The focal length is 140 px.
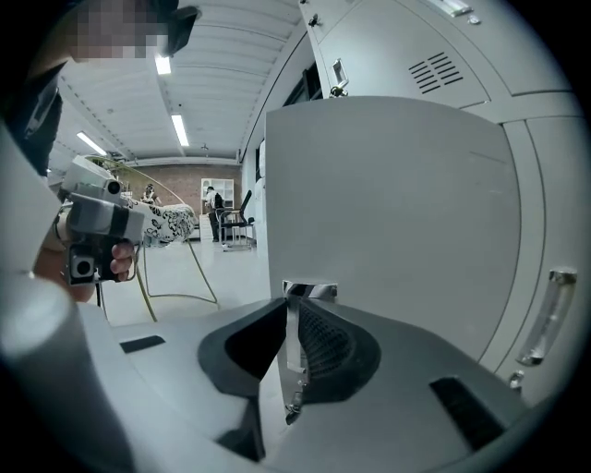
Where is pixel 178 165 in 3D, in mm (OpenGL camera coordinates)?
(-3766, 2145, -3540)

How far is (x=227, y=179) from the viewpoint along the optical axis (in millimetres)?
4272

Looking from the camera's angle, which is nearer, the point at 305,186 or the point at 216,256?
the point at 305,186

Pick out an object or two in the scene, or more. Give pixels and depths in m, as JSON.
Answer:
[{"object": "open locker door", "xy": [388, 213], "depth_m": 0.099}]

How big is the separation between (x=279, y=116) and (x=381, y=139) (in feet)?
0.313

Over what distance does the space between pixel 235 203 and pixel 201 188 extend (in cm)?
123.3

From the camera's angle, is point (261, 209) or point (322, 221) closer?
point (322, 221)

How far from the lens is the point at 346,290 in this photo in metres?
0.106

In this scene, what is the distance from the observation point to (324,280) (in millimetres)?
109

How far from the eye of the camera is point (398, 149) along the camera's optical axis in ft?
0.308

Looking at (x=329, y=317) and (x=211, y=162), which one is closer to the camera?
(x=329, y=317)

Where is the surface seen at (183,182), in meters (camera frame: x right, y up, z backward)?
(-3.549, 1.573, -3.653)

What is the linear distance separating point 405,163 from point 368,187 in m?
0.044

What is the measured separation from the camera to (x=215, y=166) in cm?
408.9

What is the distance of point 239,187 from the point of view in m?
4.432

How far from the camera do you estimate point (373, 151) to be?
0.099 meters

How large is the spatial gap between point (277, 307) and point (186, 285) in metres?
1.052

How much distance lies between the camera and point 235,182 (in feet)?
14.385
